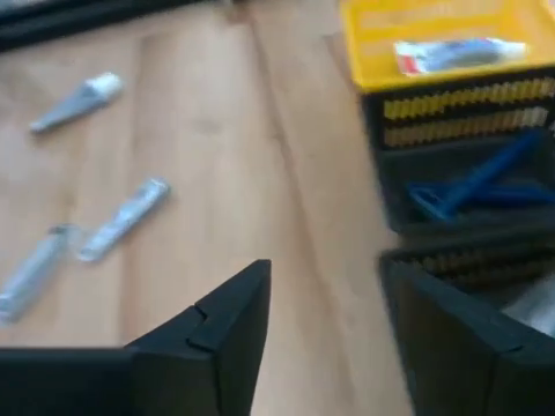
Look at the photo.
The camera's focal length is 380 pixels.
the yellow basket @ x=383, y=22 fingertip range: 293 mm
fingertip move to the white toothpaste tube @ x=101, y=88: left 208 mm, up 39 mm and forward 289 mm
jaws-to-black basket @ x=439, y=126 translation: right 91 mm, up 16 mm and forward 186 mm
